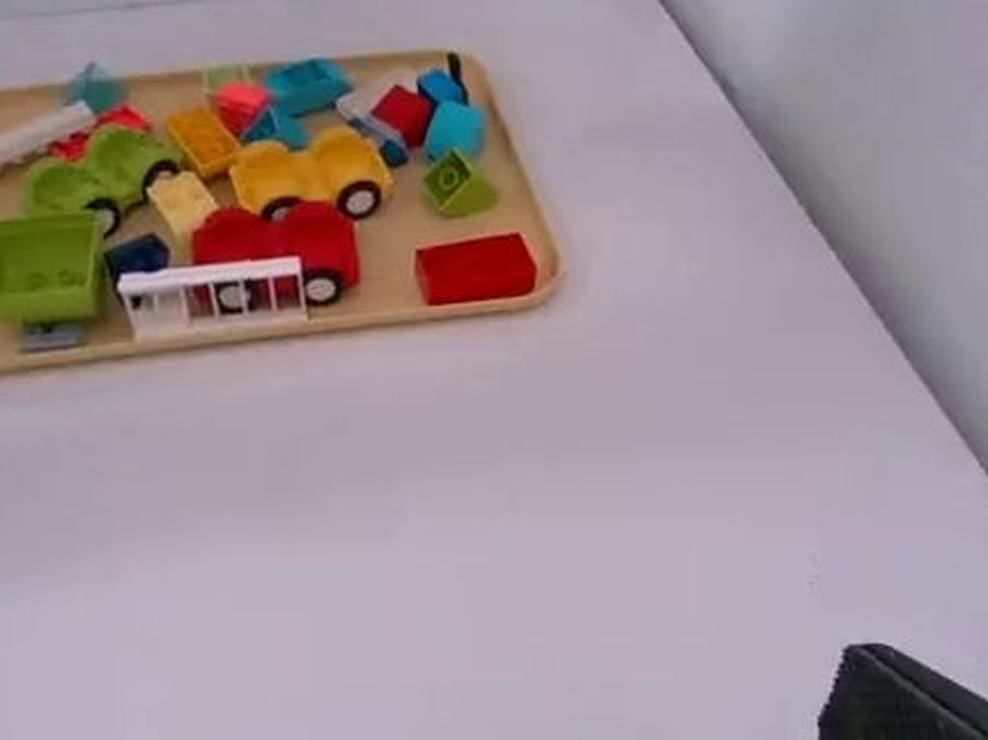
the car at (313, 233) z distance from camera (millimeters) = 522
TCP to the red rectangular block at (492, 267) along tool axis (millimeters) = 419
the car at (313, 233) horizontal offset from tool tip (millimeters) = left: 53
